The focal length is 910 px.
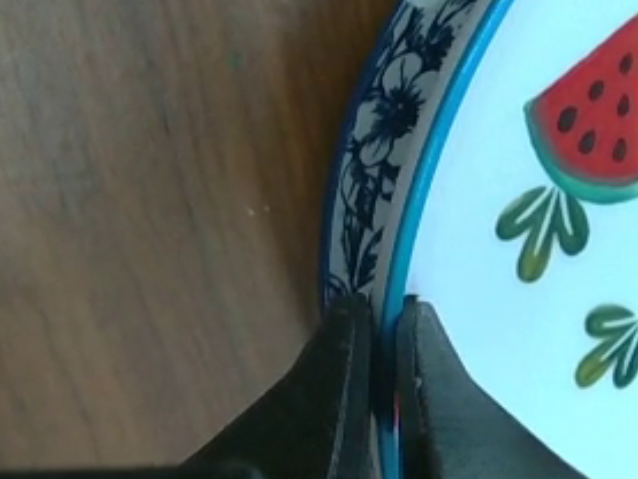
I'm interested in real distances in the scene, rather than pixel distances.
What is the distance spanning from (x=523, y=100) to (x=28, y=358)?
0.13 metres

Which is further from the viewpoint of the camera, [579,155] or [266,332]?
[266,332]

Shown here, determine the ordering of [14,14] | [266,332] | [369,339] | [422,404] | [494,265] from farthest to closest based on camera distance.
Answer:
[266,332] → [14,14] → [494,265] → [369,339] → [422,404]

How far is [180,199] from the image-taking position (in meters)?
0.21

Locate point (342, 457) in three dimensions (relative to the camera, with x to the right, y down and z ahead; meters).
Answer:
(0.002, 0.020, 0.084)

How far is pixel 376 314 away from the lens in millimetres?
140

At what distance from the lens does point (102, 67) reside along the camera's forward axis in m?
0.20

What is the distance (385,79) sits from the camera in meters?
0.17

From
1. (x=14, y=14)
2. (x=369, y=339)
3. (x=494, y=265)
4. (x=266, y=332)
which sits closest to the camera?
(x=369, y=339)

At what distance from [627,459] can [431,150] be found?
0.316 feet

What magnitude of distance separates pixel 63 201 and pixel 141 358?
0.142ft

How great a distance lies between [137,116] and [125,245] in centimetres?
3.1

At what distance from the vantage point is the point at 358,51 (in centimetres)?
20.6

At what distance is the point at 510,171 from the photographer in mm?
155

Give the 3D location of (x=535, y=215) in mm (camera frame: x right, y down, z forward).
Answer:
(39, -4, 161)

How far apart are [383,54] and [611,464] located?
0.10 meters

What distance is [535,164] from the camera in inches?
6.21

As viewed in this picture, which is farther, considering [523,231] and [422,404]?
[523,231]

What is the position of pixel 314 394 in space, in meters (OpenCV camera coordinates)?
(0.000, 0.017, 0.101)

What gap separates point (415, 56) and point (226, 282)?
0.09m

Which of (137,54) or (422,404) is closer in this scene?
(422,404)

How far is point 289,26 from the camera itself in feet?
0.66

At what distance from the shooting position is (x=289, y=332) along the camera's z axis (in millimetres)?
229
